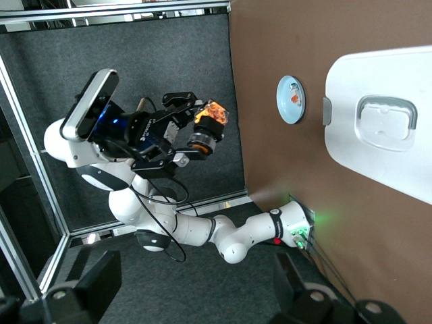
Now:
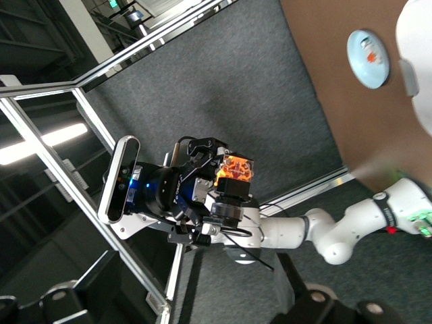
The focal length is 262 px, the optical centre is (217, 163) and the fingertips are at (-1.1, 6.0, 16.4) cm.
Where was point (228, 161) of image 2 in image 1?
[211, 106]
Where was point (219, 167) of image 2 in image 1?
[201, 110]
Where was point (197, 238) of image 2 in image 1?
[167, 165]
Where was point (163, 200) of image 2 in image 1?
[131, 135]
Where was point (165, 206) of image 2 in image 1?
[130, 141]
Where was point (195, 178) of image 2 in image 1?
[169, 121]
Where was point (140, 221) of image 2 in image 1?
[93, 155]
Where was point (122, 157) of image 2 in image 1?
[103, 84]
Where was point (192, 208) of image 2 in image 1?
[165, 142]
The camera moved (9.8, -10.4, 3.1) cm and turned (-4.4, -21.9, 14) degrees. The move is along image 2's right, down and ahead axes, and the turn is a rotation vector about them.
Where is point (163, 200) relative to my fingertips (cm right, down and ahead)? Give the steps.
Same point in image 1: (131, 135)
Lens distortion: small
With the camera's turn undone = (131, 135) rotated by (4.4, 21.9, -14) degrees = (226, 125)
Disparity in y = 125 − 200 = -75 px
Pixels from centre = 125 − 163 = -38 px
Depth = (focal length × move down − pixels from centre × move ahead) ÷ disparity = (262 × (-10.4) − (-38) × 3.1) ÷ (-75) = (-2724.8 − (-117.8)) ÷ (-75) = -2607 ÷ (-75) = 34.8 cm
Right of the camera = (x − centre x) × depth ÷ focal length = (163 − 217) × 34.8 ÷ 262 = -7.2 cm
Down from the camera = (y − centre y) × depth ÷ focal length = (200 − 163) × 34.8 ÷ 262 = 4.9 cm
From the fingertips = (right, down, depth) − fingertips = (-7.2, 4.9, 34.8) − (-1.1, 6.0, 16.4) = (-6.1, -1.1, 18.4) cm
Would closing now pinch that exact spot? no
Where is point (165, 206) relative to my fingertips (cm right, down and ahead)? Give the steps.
Same point in image 1: (130, 141)
Lens distortion: small
With the camera's turn undone = (130, 141) rotated by (4.4, 21.9, -14) degrees = (227, 131)
Disparity in y = 131 − 206 = -75 px
Pixels from centre = 131 − 163 = -32 px
Depth = (focal length × move down − pixels from centre × move ahead) ÷ disparity = (262 × (-10.4) − (-32) × 3.1) ÷ (-75) = (-2724.8 − (-99.2)) ÷ (-75) = -2625.6 ÷ (-75) = 35.0 cm
Right of the camera = (x − centre x) × depth ÷ focal length = (165 − 217) × 35.0 ÷ 262 = -6.9 cm
Down from the camera = (y − centre y) × depth ÷ focal length = (206 − 163) × 35.0 ÷ 262 = 5.7 cm
From the fingertips = (right, down, depth) − fingertips = (-6.9, 5.7, 35.0) − (-1.1, 6.0, 16.4) = (-5.8, -0.3, 18.6) cm
Would closing now pinch that exact spot? no
